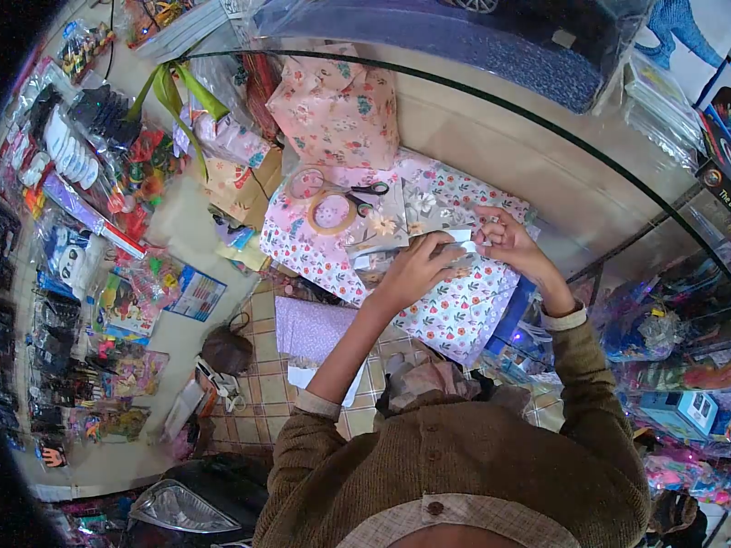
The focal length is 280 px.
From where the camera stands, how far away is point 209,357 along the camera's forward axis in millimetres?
1406

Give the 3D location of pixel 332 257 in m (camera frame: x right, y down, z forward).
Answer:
(-0.063, -0.031, 0.539)

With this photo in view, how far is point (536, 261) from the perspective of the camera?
1.169 feet

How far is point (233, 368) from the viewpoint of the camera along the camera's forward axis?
4.708ft

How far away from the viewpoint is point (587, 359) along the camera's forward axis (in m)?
0.306

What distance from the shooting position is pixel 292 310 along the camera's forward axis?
4.643 feet

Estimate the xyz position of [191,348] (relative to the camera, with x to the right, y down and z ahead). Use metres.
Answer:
(-1.000, 0.414, 1.332)

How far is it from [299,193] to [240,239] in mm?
572

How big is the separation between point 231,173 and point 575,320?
108.8 cm

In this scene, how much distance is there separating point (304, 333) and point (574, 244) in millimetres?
1255

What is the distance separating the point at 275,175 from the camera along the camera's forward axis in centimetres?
95.0

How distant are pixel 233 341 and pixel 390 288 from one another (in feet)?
4.706

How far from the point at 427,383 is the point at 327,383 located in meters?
0.168

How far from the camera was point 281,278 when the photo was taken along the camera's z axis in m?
1.418

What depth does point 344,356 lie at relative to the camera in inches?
15.74

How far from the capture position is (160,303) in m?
0.963

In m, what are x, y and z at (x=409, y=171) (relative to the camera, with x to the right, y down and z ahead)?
(0.088, -0.212, 0.550)

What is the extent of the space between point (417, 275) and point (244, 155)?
314 millimetres
